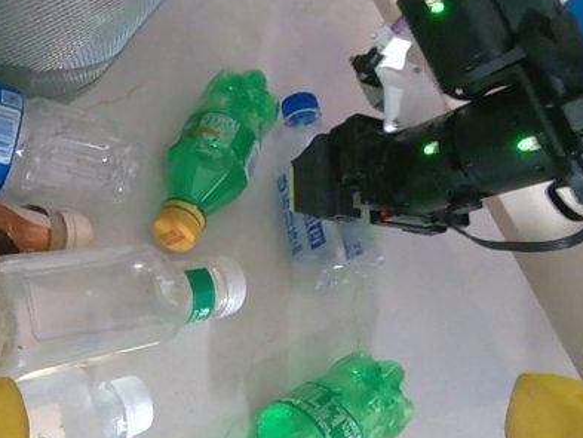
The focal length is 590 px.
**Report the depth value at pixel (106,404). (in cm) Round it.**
around 28 centimeters

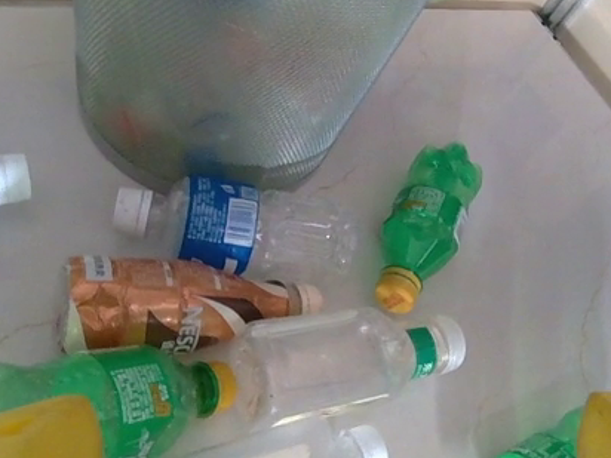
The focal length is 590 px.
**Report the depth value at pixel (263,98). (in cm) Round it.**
around 35 centimeters

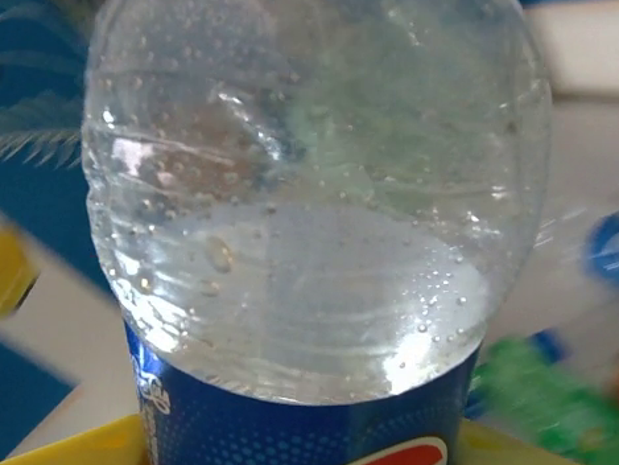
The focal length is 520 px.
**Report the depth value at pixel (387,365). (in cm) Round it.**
around 6 centimeters

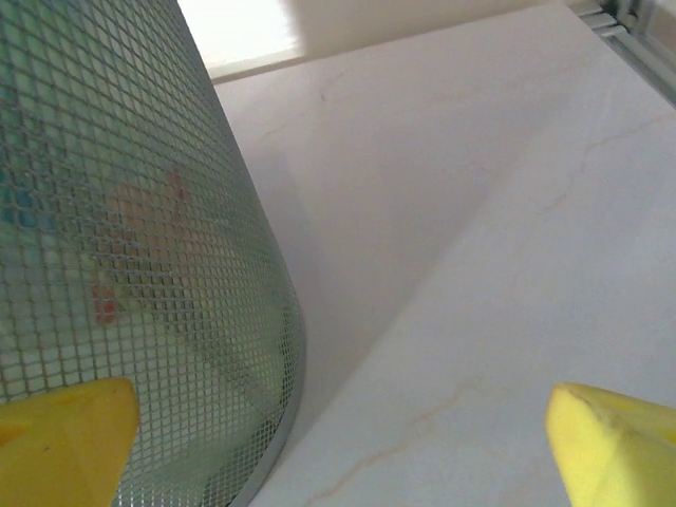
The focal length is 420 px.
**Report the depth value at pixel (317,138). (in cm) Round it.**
around 35 centimeters

